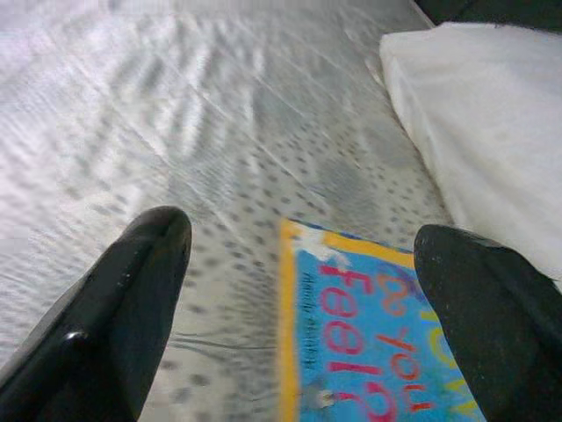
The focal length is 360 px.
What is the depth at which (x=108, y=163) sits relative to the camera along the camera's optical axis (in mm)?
274

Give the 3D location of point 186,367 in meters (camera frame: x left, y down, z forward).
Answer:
(0.054, 0.087, 0.195)

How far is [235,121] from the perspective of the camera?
37.0 cm

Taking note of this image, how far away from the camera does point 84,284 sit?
0.209 ft

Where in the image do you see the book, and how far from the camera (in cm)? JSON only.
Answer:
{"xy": [378, 334], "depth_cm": 24.5}

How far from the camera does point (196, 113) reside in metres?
0.36

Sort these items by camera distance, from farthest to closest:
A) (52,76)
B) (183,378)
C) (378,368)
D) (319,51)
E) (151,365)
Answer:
(319,51), (52,76), (378,368), (183,378), (151,365)

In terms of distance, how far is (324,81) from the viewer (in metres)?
0.52

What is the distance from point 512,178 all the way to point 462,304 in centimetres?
29.1

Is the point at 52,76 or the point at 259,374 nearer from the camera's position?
the point at 259,374

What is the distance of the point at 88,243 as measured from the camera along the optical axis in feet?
0.73

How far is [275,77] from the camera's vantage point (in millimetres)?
473

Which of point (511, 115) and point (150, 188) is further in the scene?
point (511, 115)

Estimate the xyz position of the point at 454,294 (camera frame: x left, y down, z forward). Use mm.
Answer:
(-39, 20, 82)

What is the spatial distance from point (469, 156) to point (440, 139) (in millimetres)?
52

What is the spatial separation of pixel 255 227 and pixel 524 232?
21.7 cm

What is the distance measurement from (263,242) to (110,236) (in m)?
0.11

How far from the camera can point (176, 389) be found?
18.6cm
